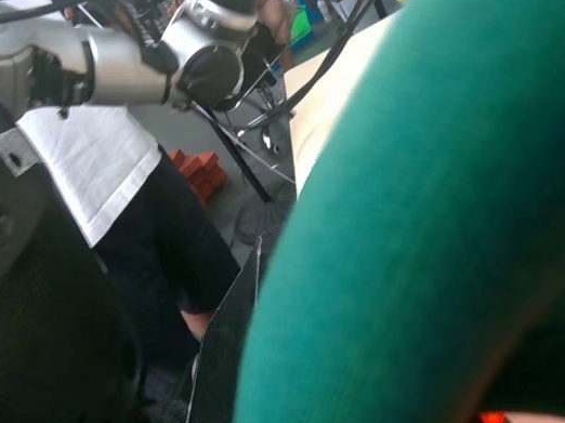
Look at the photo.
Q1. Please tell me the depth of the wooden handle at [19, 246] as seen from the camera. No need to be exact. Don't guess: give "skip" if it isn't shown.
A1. skip

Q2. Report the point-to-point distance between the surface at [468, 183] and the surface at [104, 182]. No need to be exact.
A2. 0.64 m

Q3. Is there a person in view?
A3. Yes

